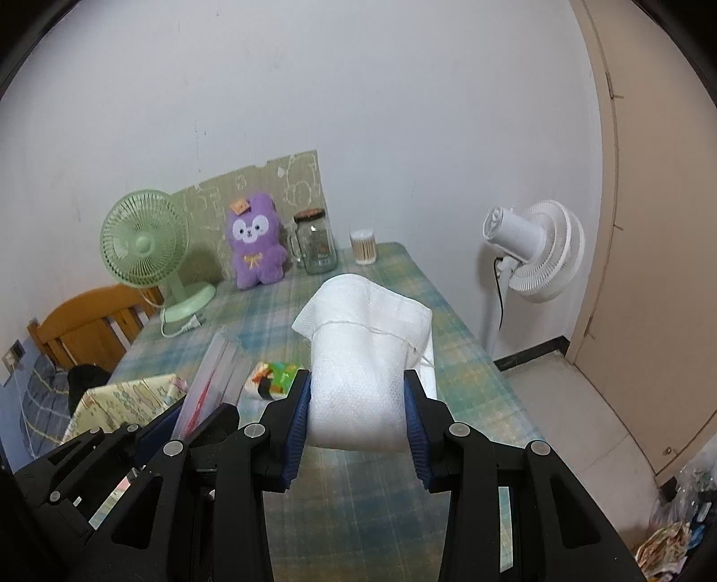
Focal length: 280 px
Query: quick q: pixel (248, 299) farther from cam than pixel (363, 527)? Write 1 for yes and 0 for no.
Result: 1
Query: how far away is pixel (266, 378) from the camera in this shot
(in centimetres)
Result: 33.8
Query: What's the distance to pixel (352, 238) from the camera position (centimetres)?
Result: 61.1
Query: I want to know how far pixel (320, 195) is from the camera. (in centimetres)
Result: 65.4
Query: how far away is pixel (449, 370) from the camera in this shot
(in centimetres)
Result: 33.2
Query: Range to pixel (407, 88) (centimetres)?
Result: 52.7
